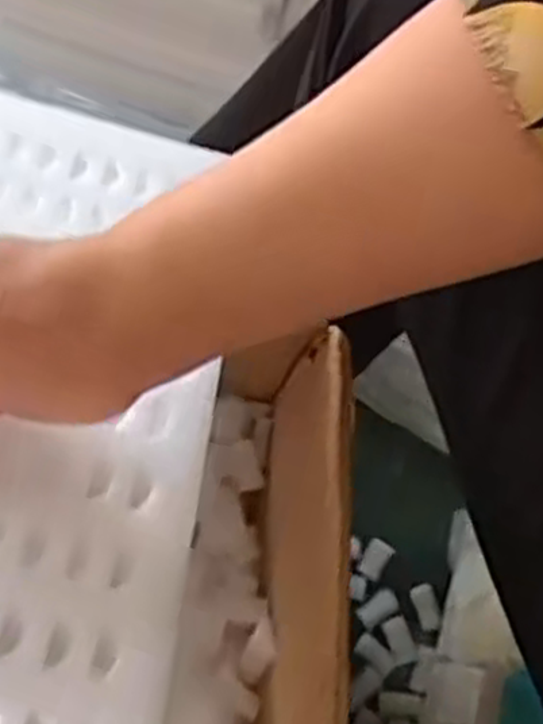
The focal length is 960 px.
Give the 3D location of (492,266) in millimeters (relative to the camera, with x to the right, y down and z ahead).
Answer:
(73, -32, 318)

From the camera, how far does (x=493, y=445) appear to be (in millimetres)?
474

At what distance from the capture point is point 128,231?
28.2 cm

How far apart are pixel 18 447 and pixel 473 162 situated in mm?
185

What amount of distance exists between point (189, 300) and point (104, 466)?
9.0 cm

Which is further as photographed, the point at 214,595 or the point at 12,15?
the point at 12,15

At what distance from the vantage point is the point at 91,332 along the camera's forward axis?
11.11 inches

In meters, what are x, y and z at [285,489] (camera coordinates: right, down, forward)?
(0.007, 0.063, 0.494)

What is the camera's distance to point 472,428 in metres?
0.47

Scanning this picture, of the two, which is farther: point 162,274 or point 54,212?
point 54,212

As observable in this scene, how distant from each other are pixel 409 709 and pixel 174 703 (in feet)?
1.03

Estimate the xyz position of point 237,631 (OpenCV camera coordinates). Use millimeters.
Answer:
(-17, 129, 486)

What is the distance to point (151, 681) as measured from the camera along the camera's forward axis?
1.041 feet

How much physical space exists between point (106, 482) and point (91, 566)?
31 millimetres

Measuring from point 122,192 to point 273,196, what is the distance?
0.17 m

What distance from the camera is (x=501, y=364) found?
0.47m

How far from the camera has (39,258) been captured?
0.909 feet

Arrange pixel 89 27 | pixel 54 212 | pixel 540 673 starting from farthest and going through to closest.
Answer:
1. pixel 89 27
2. pixel 540 673
3. pixel 54 212

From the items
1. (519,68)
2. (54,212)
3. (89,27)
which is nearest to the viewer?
(519,68)

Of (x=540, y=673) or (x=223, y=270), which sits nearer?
(x=223, y=270)

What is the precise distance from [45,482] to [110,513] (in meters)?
0.03

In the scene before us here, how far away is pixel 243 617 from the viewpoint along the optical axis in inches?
18.82

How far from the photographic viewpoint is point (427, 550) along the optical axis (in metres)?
0.76
